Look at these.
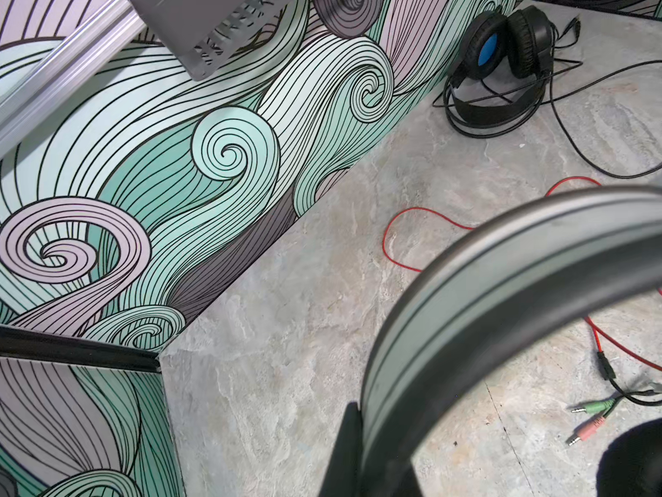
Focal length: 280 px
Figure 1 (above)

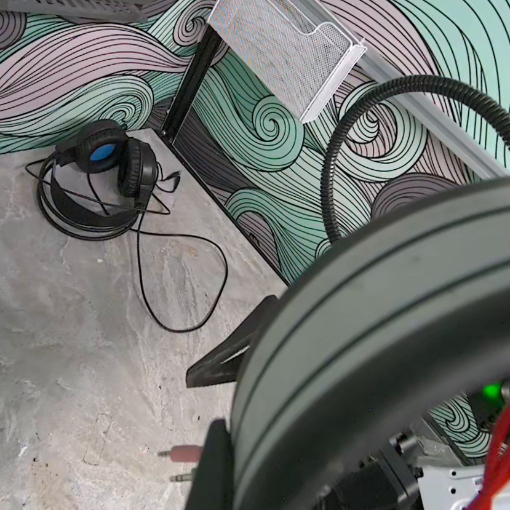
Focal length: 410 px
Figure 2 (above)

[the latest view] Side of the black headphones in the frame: left.
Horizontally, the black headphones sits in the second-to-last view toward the right.
